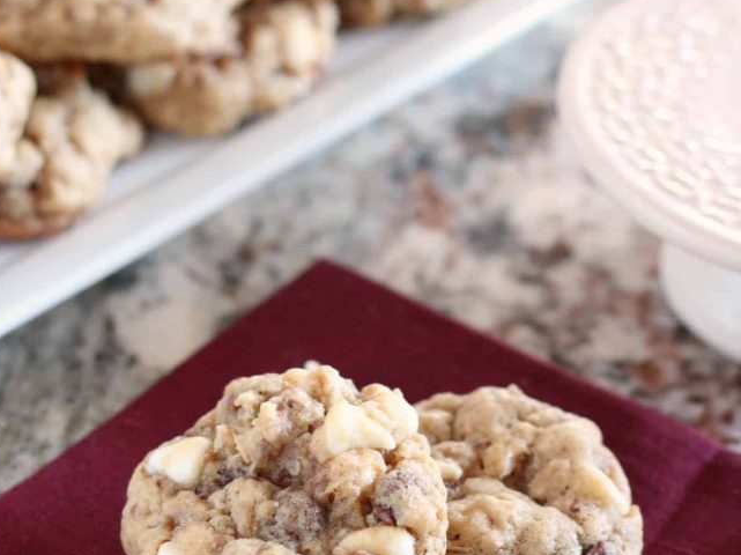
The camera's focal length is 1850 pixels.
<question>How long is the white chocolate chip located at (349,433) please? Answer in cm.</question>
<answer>about 1.3cm</answer>
